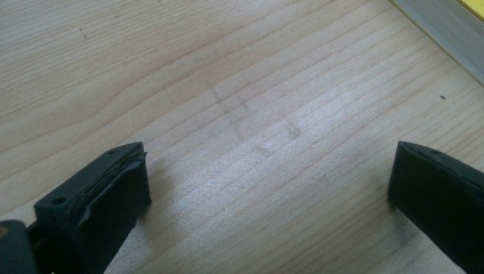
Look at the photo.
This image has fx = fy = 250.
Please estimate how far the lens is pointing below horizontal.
~70 degrees.

